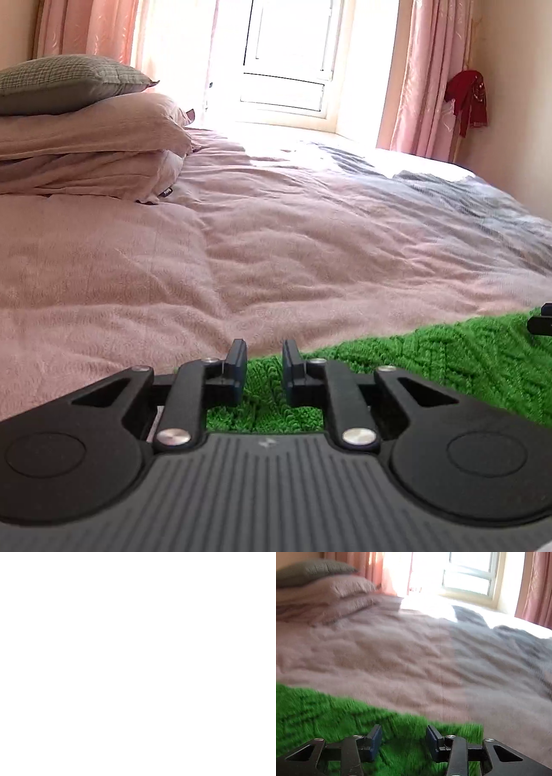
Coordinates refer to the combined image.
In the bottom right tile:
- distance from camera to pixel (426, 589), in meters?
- 2.232 m
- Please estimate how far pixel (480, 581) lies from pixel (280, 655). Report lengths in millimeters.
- 2510 mm
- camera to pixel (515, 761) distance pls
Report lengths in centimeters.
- 5.9 cm
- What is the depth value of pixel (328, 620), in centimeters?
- 57.7 cm
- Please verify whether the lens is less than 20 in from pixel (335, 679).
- yes
